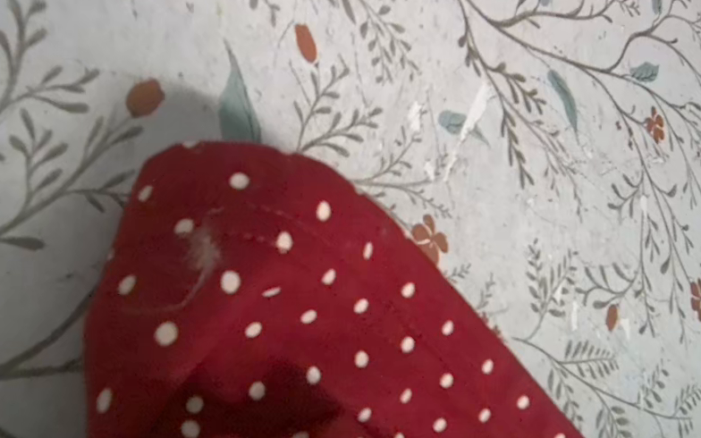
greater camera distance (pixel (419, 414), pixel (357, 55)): pixel (357, 55)
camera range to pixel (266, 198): 11.5 cm
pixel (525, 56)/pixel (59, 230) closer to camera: pixel (59, 230)
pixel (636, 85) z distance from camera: 28.2 cm
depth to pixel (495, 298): 19.3 cm
